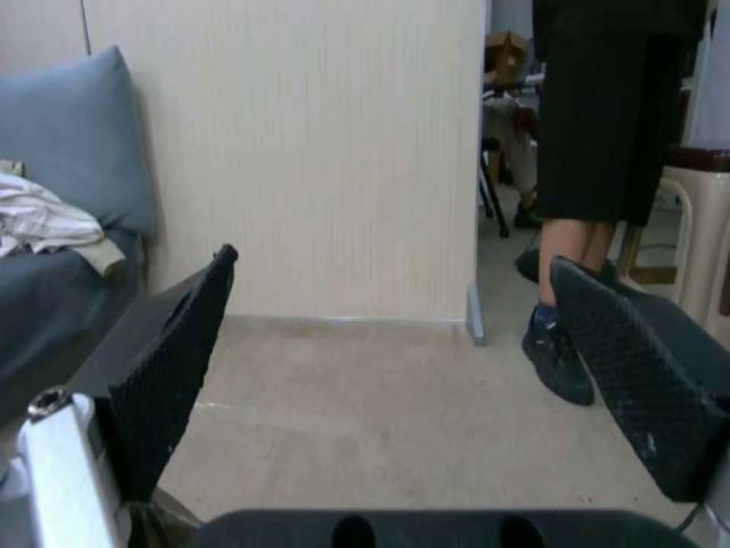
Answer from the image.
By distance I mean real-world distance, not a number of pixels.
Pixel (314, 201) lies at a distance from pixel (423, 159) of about 0.364 meters.
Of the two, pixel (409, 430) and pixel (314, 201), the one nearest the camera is pixel (409, 430).
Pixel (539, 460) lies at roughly 0.759 meters from the camera.
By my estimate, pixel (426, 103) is 1.114 meters from the camera.
